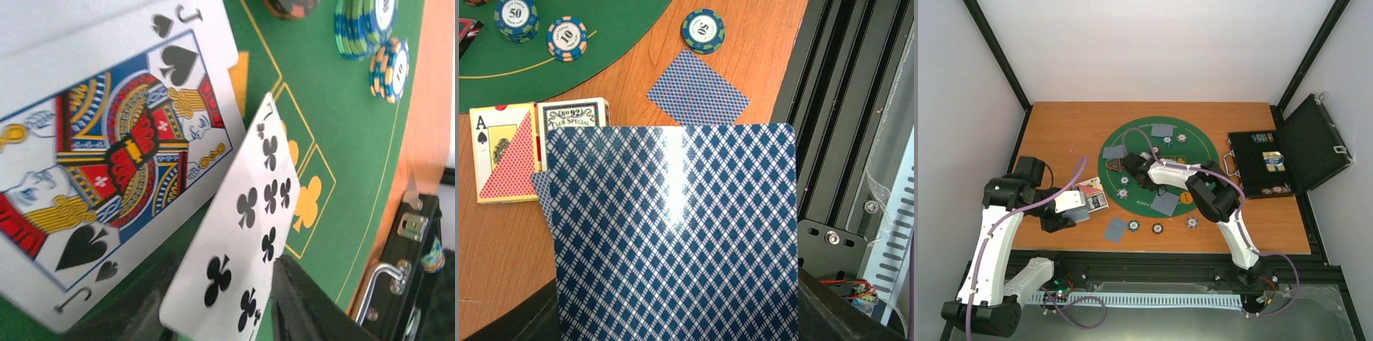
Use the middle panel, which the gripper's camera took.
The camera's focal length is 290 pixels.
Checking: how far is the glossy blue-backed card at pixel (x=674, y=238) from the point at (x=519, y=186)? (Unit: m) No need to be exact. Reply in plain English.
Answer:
In the real scene, the glossy blue-backed card at pixel (x=674, y=238) and the point at (x=519, y=186) are separated by 0.26m, point to point.
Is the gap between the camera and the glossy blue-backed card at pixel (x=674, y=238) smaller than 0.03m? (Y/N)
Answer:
N.
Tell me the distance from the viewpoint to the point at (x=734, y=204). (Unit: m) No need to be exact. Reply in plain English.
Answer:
The range from the camera to the point at (x=734, y=204) is 0.07m.
